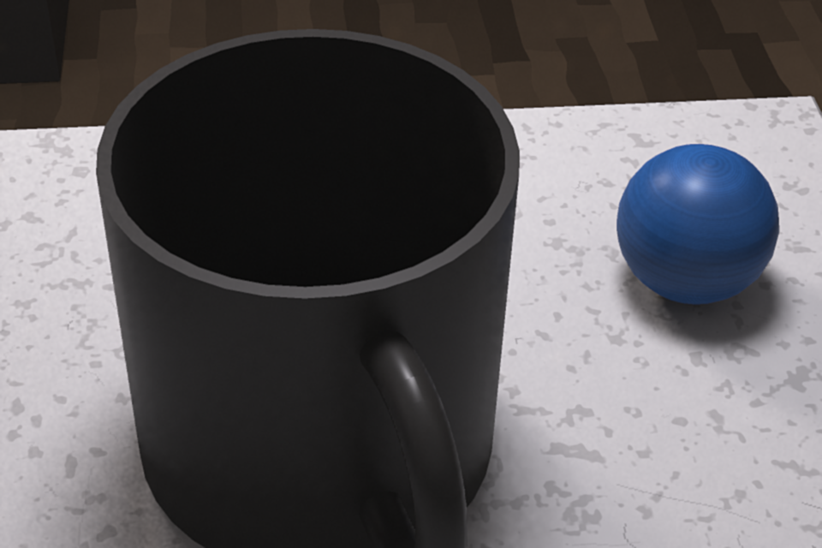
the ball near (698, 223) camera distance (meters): 0.377
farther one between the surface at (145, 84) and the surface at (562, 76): surface at (562, 76)
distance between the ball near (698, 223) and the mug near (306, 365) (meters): 0.131
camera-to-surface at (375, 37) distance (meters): 0.339
